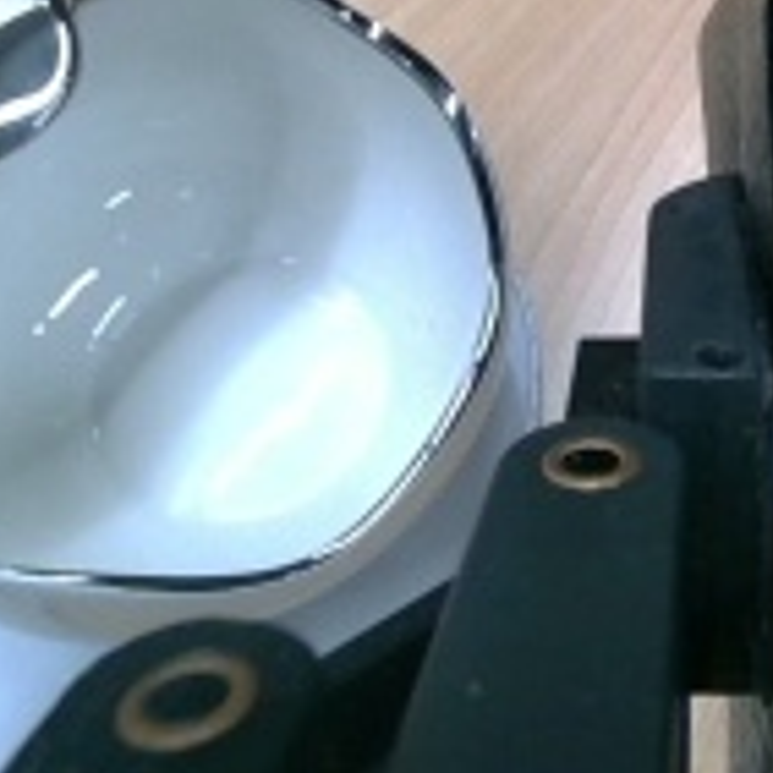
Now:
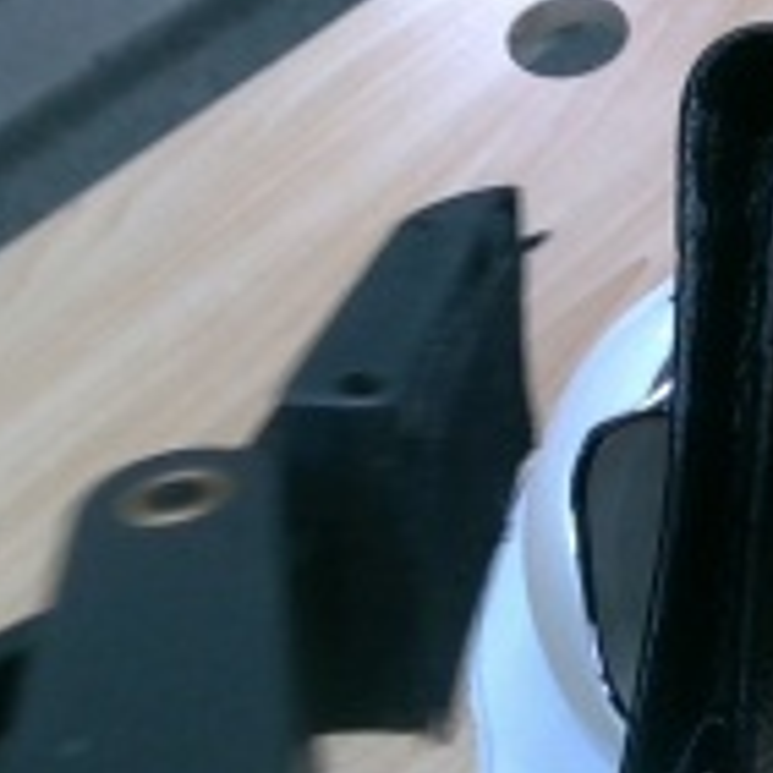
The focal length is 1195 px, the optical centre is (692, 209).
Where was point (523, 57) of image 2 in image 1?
out of view
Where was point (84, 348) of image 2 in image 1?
out of view
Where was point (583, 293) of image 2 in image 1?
out of view
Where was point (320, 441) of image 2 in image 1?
on the gripper
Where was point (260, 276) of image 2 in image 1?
out of view
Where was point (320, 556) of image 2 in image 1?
on the gripper
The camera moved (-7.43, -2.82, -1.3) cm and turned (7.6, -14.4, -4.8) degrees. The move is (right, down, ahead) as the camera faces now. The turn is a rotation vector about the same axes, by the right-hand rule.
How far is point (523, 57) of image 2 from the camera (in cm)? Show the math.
Same point in image 1: out of view, so can't triangulate
Depth ≈ 47.5 cm
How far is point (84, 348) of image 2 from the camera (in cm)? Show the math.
Same point in image 1: out of view, so can't triangulate
Depth ≈ 40.0 cm
